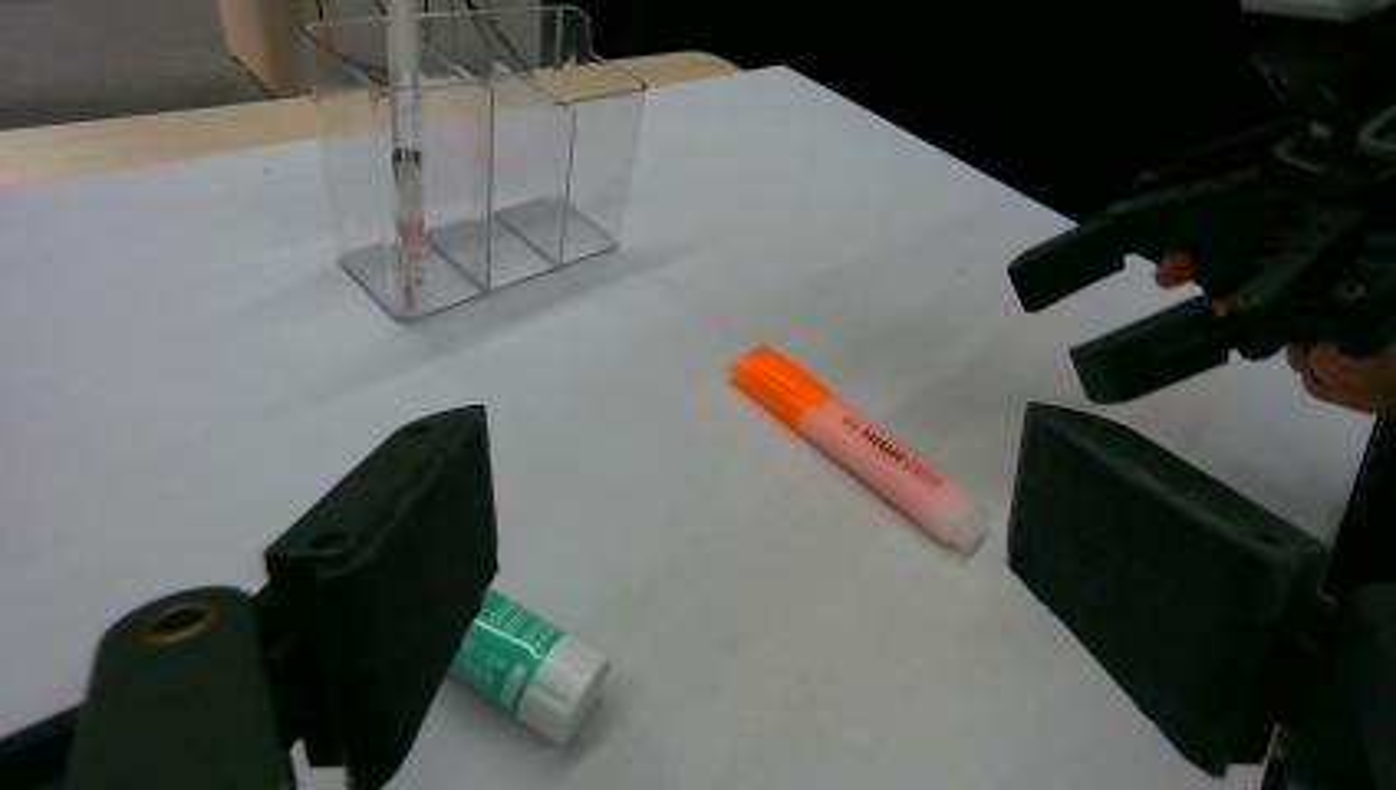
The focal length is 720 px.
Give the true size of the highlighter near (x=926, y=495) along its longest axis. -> around 0.120 m
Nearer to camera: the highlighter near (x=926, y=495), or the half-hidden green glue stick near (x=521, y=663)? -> the half-hidden green glue stick
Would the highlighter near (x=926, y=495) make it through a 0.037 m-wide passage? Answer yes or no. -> yes
